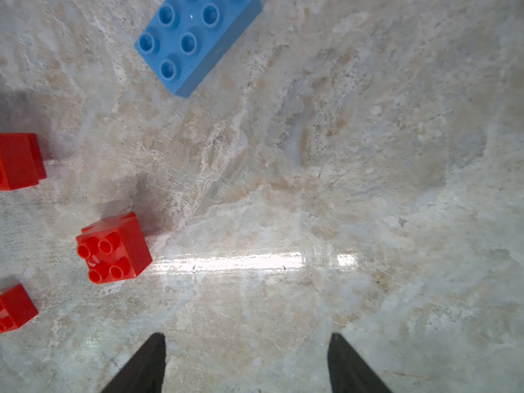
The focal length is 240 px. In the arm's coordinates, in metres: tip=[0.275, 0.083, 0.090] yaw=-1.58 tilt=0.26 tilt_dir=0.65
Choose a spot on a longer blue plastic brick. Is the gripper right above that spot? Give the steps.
Longer blue plastic brick: at (197, 24)
Spot straight below the gripper: (270, 254)
Gap right in the picture: about -0.038 m
Gap up in the picture: about 0.125 m
Picture right, in the arm's axes = (cos(yaw), sin(yaw)) = (cos(-1.58), sin(-1.58)) = (-0.009, -1.000)
Picture up, in the arm's axes = (-sin(yaw), cos(yaw)) = (1.000, -0.009)
Move = gap right * picture right + gap up * picture up = -0.038 * (-0.009, -1.000) + 0.125 * (1.000, -0.009) = (0.125, 0.037) m
New position = tip + move = (0.275, 0.083) + (0.125, 0.037) = (0.400, 0.120) m
Distance to move = sqrt(0.125^2 + 0.037^2) = 0.130 m
Lined up (within 0.02 m)? 0.130 >= 0.02, so no
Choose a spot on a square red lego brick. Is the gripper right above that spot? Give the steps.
Square red lego brick: at (113, 249)
Spot straight below the gripper: (270, 254)
Gap right in the picture: about -0.088 m
Gap up in the picture: about 0.015 m
Picture right, in the arm's axes = (cos(yaw), sin(yaw)) = (cos(-1.58), sin(-1.58)) = (-0.009, -1.000)
Picture up, in the arm's axes = (-sin(yaw), cos(yaw)) = (1.000, -0.009)
Move = gap right * picture right + gap up * picture up = -0.088 * (-0.009, -1.000) + 0.015 * (1.000, -0.009) = (0.016, 0.088) m
New position = tip + move = (0.275, 0.083) + (0.016, 0.088) = (0.291, 0.171) m
Distance to move = sqrt(0.016^2 + 0.088^2) = 0.089 m
Lined up (within 0.02 m)? 0.089 >= 0.02, so no
